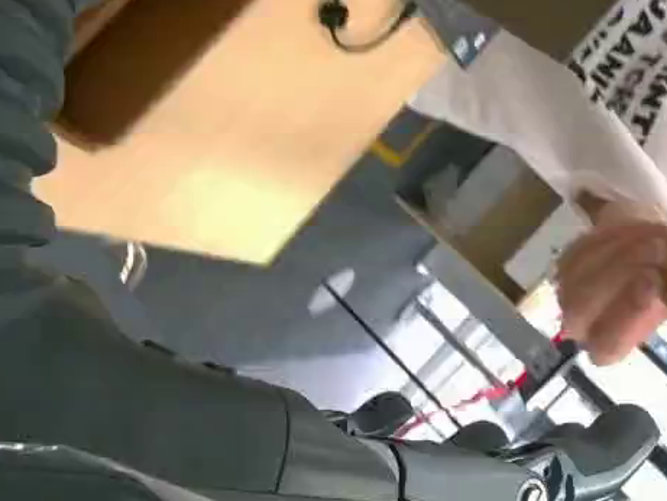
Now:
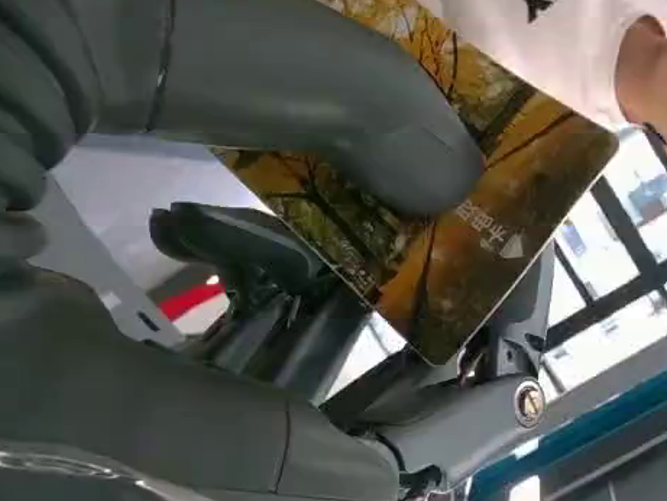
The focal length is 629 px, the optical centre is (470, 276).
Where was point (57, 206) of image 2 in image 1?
hidden
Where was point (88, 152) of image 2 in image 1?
hidden
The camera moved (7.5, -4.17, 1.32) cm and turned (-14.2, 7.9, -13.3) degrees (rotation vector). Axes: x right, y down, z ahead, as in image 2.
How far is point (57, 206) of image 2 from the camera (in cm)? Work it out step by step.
Match in image 1: hidden, so can't triangulate
Depth by eye: about 115.4 cm
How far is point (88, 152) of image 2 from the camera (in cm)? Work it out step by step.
Match in image 1: hidden, so can't triangulate
Depth by eye: about 255.4 cm
